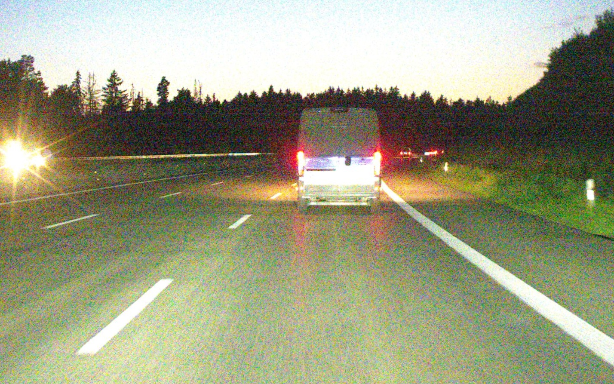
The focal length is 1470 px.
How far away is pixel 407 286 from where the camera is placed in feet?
54.4

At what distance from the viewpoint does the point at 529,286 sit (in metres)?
16.7

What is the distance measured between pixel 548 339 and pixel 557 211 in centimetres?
2270

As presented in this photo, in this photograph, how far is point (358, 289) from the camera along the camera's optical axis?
52.8 feet

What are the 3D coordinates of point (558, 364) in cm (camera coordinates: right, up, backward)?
(184, -125, -1081)

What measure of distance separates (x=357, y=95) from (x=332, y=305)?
1960cm

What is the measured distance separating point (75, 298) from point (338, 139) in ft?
62.2

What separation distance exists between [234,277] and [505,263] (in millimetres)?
4167

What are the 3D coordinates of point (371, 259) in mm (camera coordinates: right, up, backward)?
(896, -923, -20446)

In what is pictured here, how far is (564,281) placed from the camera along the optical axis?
17.3 metres

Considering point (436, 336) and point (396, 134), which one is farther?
point (396, 134)

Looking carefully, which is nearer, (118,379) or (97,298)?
(118,379)

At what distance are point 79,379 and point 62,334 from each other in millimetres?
2255

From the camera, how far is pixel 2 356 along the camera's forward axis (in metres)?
10.8

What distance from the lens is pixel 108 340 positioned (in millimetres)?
11674

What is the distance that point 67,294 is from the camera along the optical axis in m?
15.3

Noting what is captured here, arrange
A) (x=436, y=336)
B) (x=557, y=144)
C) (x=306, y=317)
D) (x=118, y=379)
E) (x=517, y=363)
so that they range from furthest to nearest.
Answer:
1. (x=557, y=144)
2. (x=306, y=317)
3. (x=436, y=336)
4. (x=517, y=363)
5. (x=118, y=379)

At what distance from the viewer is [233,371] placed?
1021 cm

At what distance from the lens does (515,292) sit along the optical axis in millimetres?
15984

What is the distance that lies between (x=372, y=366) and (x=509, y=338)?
76.9 inches

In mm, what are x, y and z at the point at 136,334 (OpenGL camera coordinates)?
(-1397, -1155, -12040)

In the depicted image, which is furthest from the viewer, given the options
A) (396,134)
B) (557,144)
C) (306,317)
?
(557,144)

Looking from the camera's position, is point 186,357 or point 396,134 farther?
point 396,134
